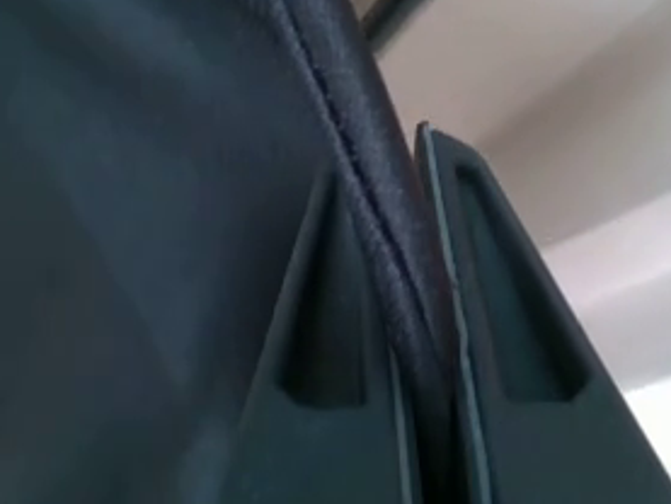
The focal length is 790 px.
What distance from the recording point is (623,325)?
0.711m

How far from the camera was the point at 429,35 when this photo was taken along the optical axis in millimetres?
710

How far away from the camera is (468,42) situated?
27.26 inches

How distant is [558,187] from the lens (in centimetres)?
69.8

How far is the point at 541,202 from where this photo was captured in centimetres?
71.6

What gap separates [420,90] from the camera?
2.482 feet

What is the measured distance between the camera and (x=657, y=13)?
1.806ft

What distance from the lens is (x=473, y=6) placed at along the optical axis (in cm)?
66.1

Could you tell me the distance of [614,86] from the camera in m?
0.610
